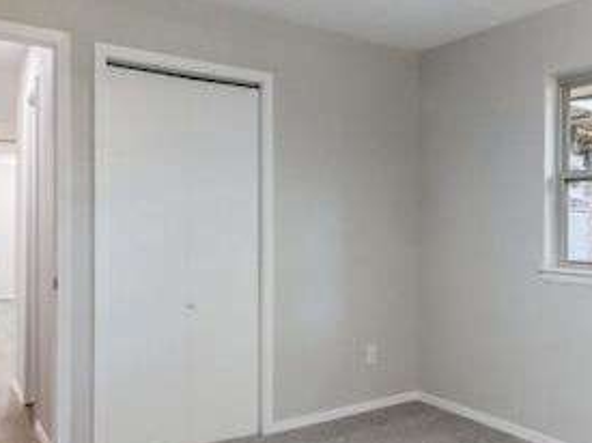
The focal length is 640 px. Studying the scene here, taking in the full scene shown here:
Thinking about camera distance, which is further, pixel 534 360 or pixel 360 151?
pixel 360 151

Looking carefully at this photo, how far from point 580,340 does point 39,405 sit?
323 centimetres

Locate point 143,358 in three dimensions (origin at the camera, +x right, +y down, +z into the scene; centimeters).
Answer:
(-78, 73, 364)

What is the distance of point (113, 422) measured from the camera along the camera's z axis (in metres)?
3.54

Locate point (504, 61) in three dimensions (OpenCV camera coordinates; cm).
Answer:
(127, -97, 372)

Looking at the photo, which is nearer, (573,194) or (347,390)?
(573,194)

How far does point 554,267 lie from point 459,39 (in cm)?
164

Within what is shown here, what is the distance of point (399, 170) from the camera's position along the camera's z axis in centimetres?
440

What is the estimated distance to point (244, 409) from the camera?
3919 millimetres

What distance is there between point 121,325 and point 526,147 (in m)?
2.42

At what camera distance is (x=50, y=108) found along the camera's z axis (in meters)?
3.60

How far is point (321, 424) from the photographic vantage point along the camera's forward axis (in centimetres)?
401

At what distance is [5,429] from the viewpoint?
4411 mm

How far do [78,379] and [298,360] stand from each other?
1.24 m

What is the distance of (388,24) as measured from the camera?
390 centimetres

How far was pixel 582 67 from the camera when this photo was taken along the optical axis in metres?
3.22

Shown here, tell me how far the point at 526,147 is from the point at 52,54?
2538 millimetres

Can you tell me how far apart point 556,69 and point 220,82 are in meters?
1.92

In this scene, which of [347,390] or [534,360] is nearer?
[534,360]

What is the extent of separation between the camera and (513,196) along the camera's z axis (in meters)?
3.65

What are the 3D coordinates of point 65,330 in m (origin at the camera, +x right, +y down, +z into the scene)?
(-1.08, 0.53, 3.40)
